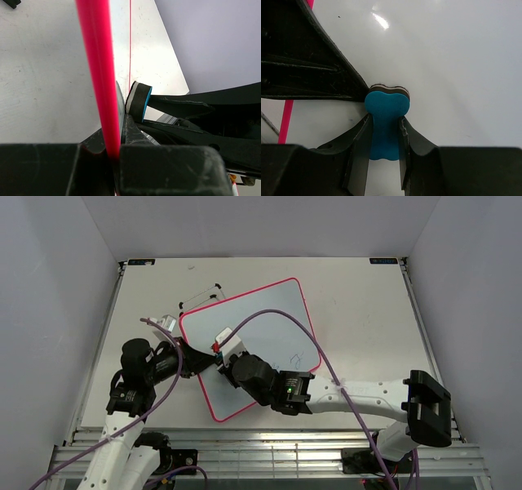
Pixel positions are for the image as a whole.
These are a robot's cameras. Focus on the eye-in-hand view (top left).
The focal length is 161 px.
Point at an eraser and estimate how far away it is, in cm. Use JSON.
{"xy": [138, 102], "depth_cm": 15.2}
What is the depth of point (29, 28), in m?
0.307
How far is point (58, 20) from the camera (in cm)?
35.8
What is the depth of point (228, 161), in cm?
12.2
